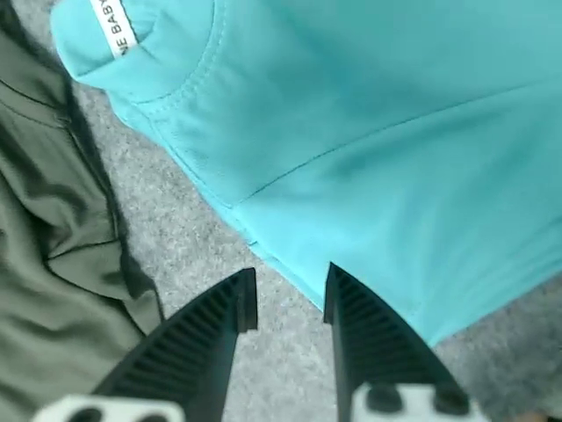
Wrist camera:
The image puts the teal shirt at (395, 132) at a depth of sixteen centimetres.
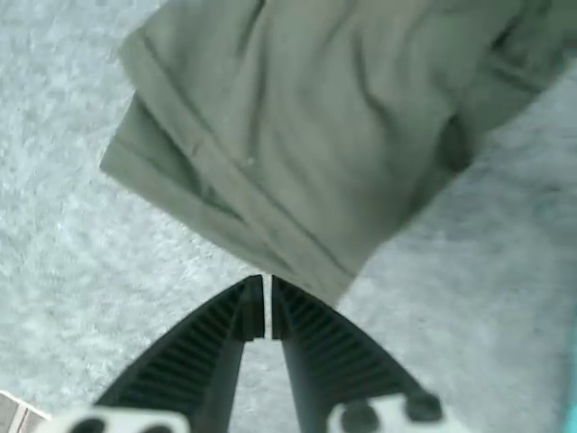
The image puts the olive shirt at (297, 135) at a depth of twenty centimetres.
